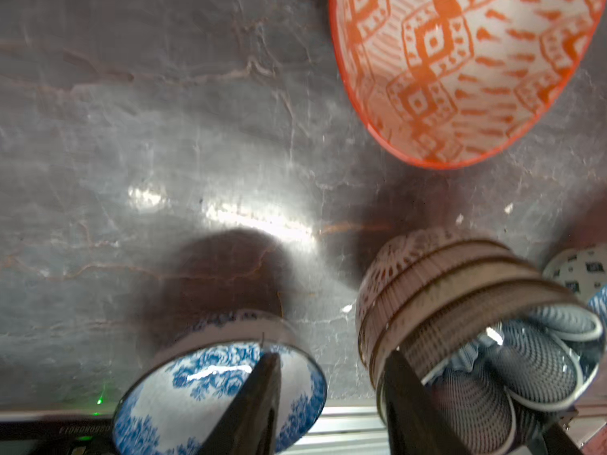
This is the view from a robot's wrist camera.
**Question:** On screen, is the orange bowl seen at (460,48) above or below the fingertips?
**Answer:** Above.

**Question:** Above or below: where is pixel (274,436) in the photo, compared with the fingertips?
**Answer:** Below.

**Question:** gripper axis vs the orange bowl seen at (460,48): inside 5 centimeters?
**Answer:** No.

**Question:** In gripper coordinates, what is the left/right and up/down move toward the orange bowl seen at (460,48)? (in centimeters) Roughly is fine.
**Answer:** 7 centimeters right, 10 centimeters up.

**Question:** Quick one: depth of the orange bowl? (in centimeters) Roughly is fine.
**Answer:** 15 centimeters.

